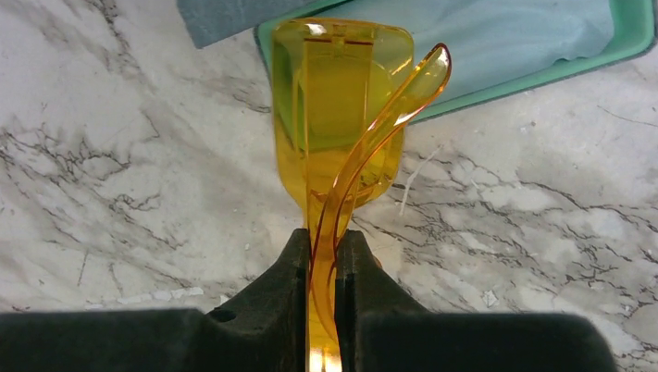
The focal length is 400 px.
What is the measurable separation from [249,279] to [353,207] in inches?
5.52

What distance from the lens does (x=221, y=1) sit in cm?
11.5

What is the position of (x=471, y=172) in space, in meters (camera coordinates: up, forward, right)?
(0.007, 0.201, 0.073)

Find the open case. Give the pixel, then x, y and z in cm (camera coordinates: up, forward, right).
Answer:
(634, 19), at (6.8, 15.6, 12.5)

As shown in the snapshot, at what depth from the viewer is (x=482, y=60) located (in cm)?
17.9

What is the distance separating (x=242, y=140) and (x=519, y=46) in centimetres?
14.4

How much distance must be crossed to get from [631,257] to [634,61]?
100mm

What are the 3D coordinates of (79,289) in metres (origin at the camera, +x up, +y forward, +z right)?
(-0.069, 0.273, -0.166)

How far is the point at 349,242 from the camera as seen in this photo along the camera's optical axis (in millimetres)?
126

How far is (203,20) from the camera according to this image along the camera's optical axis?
4.67 inches

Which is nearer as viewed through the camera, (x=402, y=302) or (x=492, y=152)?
(x=402, y=302)

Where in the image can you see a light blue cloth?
(509, 29)

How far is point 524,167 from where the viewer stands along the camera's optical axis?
19.6 cm

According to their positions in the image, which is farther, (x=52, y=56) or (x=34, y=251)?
(x=34, y=251)

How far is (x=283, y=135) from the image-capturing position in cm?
13.3

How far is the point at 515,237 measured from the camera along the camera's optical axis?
20.8 cm

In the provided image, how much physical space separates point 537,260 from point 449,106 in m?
0.098

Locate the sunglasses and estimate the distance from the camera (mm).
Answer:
(341, 121), 120 mm

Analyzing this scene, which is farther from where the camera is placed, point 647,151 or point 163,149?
point 163,149

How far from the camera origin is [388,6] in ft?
0.601
